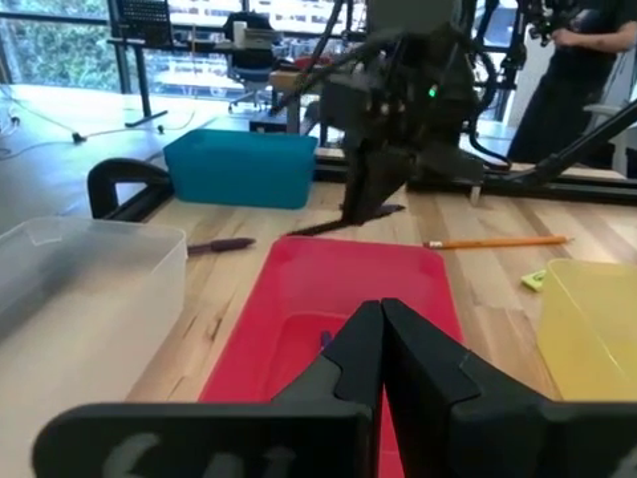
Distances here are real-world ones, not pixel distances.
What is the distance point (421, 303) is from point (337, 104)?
171 mm

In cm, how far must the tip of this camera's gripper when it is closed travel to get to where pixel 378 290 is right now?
23.9

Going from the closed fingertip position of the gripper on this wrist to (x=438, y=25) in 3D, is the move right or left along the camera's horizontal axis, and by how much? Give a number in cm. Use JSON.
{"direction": "right", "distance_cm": 6.5}

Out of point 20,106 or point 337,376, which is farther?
point 20,106

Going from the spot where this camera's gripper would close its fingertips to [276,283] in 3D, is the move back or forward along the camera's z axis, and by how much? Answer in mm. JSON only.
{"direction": "forward", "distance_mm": 213}

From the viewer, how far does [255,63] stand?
11.654 ft

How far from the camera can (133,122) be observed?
4025 mm

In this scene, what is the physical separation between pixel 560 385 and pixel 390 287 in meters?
0.14

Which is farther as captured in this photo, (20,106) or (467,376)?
(20,106)

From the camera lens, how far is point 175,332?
1.081 feet

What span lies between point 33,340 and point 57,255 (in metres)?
0.07

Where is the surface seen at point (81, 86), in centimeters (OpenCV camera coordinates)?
(-233.2, -150.0, 433.7)

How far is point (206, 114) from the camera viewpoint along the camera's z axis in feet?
13.14

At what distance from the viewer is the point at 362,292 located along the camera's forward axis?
34.6 cm

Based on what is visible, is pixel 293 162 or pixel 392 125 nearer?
pixel 392 125

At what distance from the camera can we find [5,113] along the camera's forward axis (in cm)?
389.1

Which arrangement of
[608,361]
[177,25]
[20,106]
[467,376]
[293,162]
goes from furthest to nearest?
[20,106], [177,25], [293,162], [608,361], [467,376]

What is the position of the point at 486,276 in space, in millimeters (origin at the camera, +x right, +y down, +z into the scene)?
(169, 38, 424)

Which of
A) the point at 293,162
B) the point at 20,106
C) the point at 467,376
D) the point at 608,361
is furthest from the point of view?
the point at 20,106

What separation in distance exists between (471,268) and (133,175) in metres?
0.42

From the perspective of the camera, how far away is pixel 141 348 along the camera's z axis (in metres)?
0.28

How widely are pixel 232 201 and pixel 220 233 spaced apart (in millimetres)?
75

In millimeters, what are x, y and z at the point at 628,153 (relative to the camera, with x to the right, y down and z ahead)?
(1379, -382, 1836)

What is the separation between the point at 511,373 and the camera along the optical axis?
30.3cm

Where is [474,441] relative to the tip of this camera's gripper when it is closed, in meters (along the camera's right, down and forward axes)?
(0.003, 0.004, -0.059)

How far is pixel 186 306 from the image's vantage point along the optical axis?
1.186ft

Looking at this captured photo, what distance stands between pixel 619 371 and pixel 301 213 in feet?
1.28
